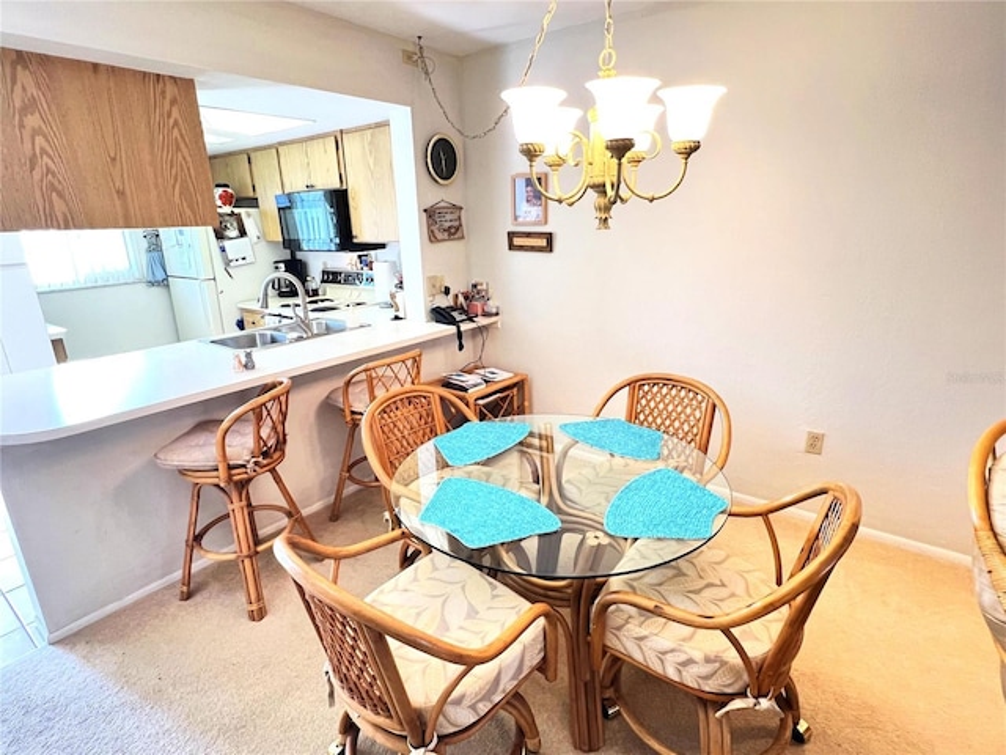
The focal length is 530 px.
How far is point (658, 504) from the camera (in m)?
1.47
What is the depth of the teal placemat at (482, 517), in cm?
147.9
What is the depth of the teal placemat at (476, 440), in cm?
196.0
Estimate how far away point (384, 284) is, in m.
3.83
